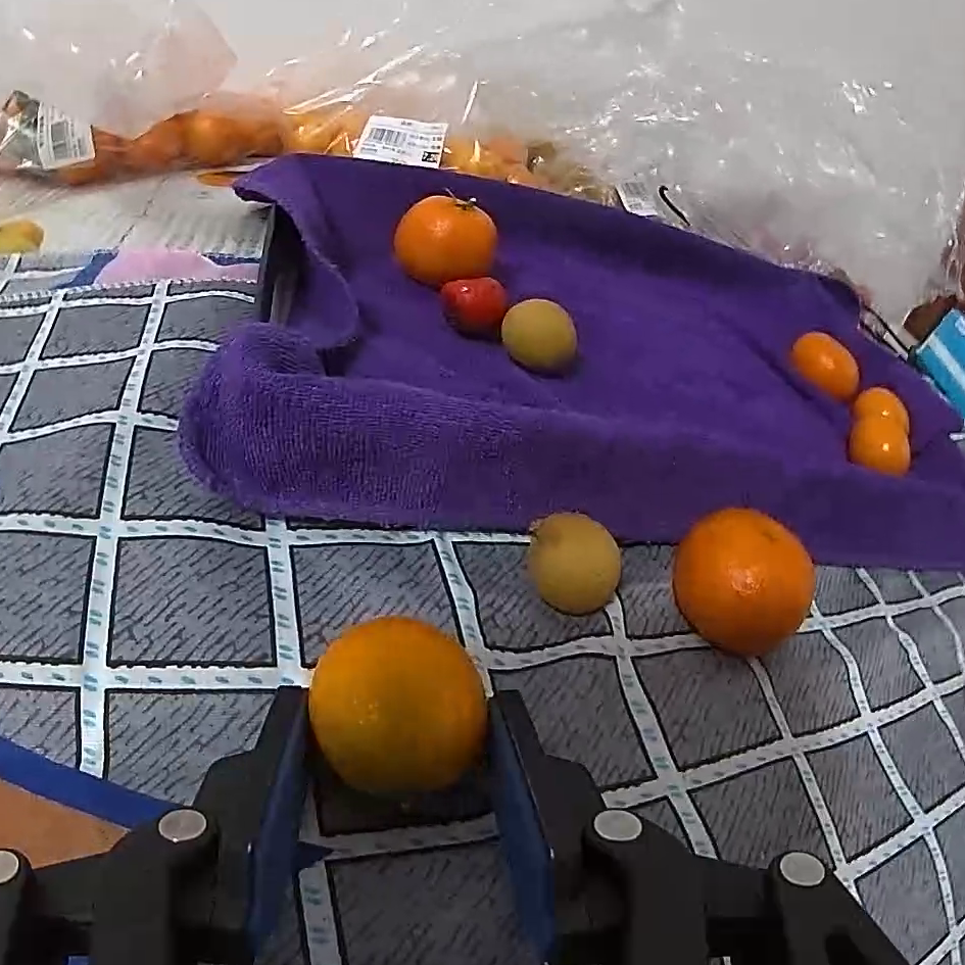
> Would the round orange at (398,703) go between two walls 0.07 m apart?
Yep.
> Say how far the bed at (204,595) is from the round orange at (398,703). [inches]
I get 2.2 in.
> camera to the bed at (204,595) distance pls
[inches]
It's 5.3 in away.
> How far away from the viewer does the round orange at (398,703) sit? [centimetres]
The camera is 10.3 cm from the round orange at (398,703).
